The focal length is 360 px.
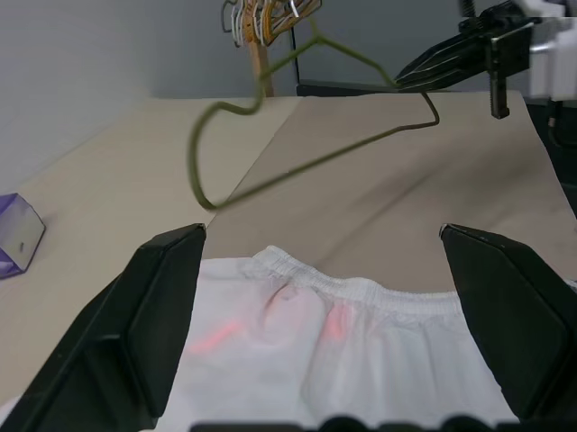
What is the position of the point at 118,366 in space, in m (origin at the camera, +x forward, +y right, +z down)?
(0.061, -0.030, 0.026)

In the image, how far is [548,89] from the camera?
0.239m

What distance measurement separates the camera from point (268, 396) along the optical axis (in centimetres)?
23.2

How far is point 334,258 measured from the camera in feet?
1.113

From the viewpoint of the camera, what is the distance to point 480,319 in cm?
8.3

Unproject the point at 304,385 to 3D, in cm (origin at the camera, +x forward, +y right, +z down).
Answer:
(23.4, 1.2, 11.3)

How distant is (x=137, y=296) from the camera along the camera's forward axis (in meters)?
0.065

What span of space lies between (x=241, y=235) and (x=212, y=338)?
14.2 centimetres

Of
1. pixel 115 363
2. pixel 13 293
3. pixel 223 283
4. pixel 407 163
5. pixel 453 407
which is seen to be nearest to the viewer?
pixel 115 363

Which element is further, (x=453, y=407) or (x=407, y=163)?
(x=407, y=163)

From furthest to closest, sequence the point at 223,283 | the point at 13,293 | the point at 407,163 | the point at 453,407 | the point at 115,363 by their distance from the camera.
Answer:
the point at 407,163 → the point at 13,293 → the point at 223,283 → the point at 453,407 → the point at 115,363

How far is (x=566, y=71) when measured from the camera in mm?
231

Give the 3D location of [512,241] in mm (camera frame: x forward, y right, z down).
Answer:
(80, 52, 6)

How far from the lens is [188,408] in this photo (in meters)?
0.226

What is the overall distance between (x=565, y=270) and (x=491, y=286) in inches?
11.15

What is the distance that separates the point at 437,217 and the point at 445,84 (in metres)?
0.148

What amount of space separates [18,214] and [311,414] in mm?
401

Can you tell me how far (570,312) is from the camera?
61 millimetres

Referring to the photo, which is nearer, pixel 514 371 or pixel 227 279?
pixel 514 371

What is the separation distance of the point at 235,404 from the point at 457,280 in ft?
0.620

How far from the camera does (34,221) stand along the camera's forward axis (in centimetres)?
43.3

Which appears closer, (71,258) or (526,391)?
(526,391)

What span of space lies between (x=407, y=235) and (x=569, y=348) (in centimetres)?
30.0
